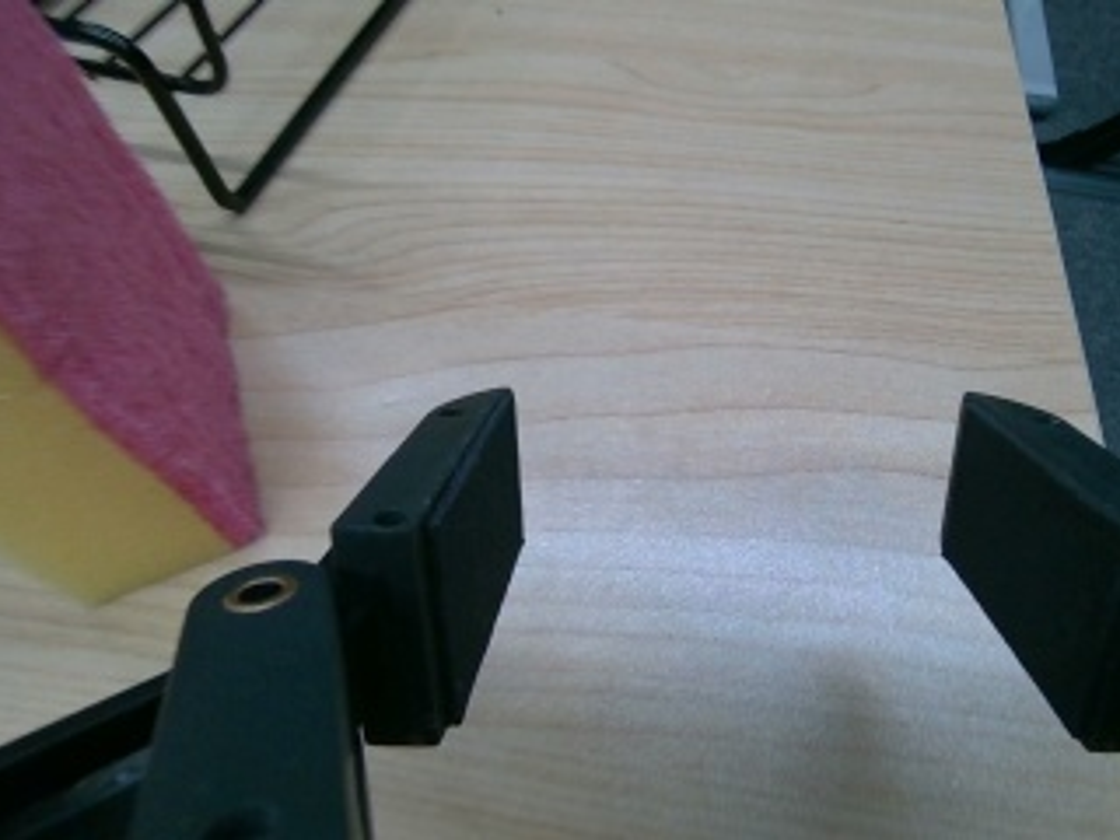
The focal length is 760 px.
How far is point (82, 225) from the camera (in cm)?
10.9
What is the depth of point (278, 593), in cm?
6.7
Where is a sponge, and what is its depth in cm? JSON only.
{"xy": [92, 470], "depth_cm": 10.8}
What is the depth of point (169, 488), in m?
0.117
